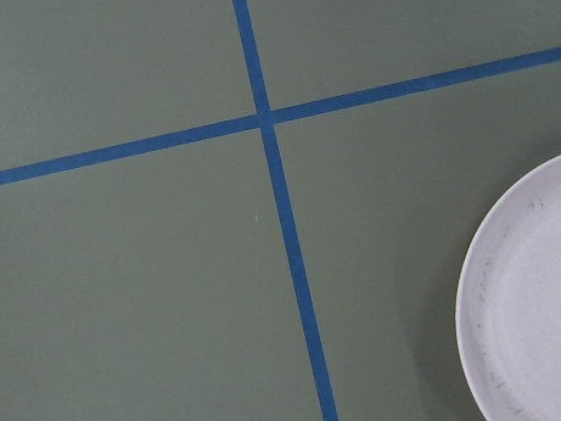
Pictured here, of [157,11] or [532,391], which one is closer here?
[532,391]

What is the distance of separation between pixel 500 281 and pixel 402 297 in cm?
6.6

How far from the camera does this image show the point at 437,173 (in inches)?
15.66

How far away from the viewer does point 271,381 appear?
1.282 feet

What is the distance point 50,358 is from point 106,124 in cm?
16.9

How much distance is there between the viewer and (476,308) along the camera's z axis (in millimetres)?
383

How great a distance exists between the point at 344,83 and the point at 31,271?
0.852 ft

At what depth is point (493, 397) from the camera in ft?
1.233

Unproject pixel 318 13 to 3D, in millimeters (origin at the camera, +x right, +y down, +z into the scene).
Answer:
(27, -142, 404)

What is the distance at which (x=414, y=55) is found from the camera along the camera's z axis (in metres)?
0.402

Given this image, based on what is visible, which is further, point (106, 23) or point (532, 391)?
point (106, 23)

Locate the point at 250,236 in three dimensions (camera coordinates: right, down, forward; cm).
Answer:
(-2.1, 1.8, 39.7)

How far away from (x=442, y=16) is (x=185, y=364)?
0.305m

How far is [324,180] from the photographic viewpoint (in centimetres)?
39.8

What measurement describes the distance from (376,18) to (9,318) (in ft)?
1.104

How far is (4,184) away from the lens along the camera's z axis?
401 mm

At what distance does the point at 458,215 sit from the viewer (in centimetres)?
39.7

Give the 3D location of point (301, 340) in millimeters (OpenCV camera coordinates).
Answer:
(14, 89, 392)

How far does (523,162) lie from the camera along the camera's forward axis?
399 millimetres

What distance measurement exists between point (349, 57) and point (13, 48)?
0.246 meters
